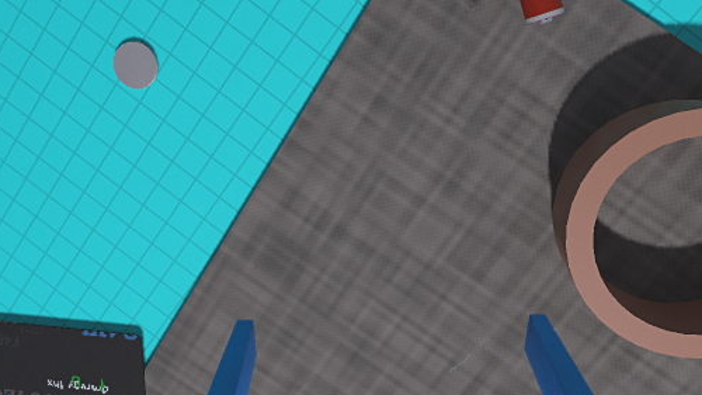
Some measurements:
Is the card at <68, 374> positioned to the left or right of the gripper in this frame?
Left.
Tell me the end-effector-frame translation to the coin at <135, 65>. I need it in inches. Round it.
Left by 4 inches, then up by 2 inches, then forward by 5 inches.
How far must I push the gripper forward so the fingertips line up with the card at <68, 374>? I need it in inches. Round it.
Approx. 4 inches.
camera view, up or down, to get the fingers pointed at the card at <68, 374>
Down.
